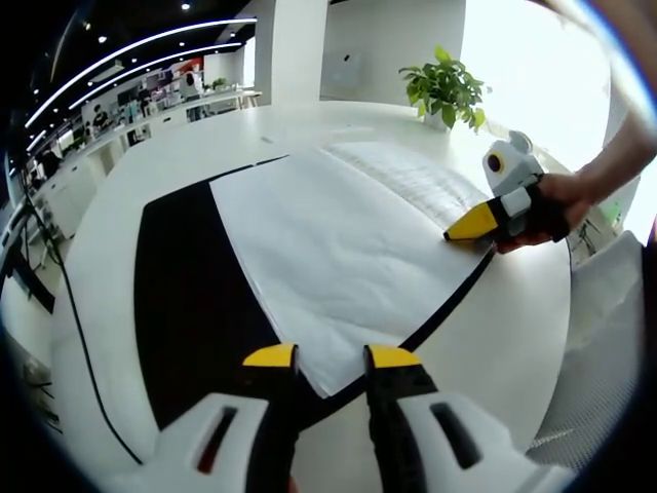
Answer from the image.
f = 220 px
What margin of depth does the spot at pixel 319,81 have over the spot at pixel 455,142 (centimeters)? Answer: I'd say 177.4 centimetres.
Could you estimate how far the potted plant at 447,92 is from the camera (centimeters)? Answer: It's roughly 57.9 centimetres from the lens.
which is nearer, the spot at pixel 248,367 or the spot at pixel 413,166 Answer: It's the spot at pixel 248,367.
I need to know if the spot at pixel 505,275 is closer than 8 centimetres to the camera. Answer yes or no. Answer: No
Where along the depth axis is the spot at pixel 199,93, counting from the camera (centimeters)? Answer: 279.9 centimetres from the camera.
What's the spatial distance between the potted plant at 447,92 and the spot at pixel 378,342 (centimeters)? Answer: Straight line: 88.4 centimetres.
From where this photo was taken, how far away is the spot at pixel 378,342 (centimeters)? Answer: I'd estimate 12.8 centimetres.
